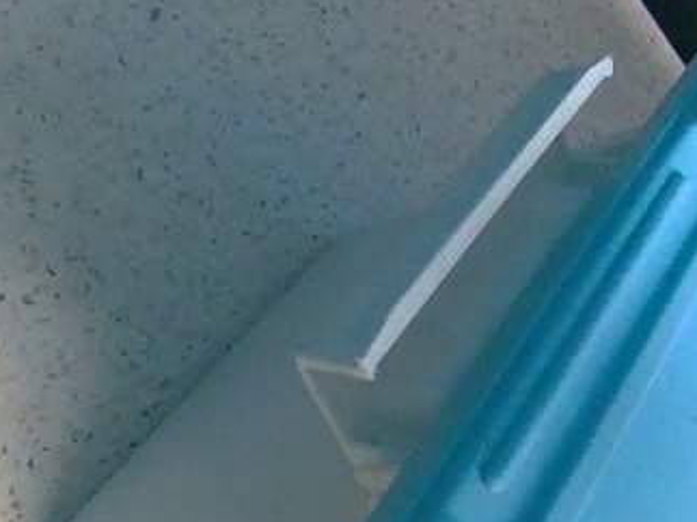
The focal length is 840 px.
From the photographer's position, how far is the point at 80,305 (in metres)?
0.265

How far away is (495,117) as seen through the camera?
408mm

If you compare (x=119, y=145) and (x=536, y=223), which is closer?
(x=536, y=223)

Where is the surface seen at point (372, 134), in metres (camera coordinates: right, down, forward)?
(0.010, -0.052, 0.354)

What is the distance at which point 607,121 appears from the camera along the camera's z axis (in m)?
0.472

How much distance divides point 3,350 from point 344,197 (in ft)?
0.483

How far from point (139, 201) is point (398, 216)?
0.389ft

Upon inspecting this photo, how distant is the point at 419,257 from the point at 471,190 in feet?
0.063

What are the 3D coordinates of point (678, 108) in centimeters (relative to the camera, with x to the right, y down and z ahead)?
(6.5, -3.0, 16.7)

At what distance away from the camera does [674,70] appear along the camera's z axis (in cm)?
52.6

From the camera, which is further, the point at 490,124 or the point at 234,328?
the point at 490,124

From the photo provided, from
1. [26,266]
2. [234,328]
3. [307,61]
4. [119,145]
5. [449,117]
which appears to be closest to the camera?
[26,266]

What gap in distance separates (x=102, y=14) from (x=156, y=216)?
6.9 centimetres

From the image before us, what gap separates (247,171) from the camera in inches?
12.27

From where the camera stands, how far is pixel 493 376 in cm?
13.3

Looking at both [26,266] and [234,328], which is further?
[234,328]

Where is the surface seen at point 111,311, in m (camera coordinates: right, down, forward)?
(-0.077, 0.017, 0.271)

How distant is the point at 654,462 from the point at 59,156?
8.01 inches

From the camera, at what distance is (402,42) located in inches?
14.65

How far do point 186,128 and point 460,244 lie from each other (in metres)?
0.179

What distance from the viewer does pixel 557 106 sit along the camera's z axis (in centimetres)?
16.4

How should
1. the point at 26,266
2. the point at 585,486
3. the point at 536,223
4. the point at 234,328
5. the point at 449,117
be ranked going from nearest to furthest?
the point at 585,486 < the point at 536,223 < the point at 26,266 < the point at 234,328 < the point at 449,117

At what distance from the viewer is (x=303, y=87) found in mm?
333
